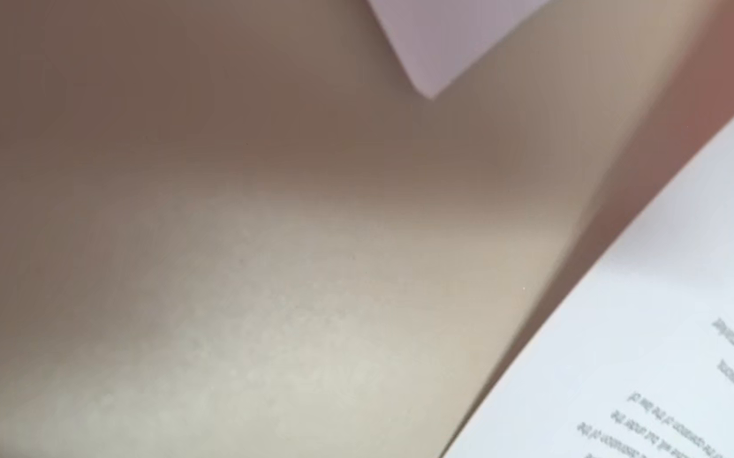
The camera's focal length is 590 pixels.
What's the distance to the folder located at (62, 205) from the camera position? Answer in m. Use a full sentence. The z-distance from the camera to the folder located at (62, 205) is 0.075 meters.
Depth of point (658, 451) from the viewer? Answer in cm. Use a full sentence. Point (658, 451) has a depth from the camera of 14.3 centimeters.
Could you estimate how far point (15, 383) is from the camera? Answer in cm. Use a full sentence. Point (15, 383) appears at a camera distance of 7.9 centimeters.
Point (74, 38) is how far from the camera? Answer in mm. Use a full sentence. From where the picture was taken, point (74, 38) is about 70 millimeters away.
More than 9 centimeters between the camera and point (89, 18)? No
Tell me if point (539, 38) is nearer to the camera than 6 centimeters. No
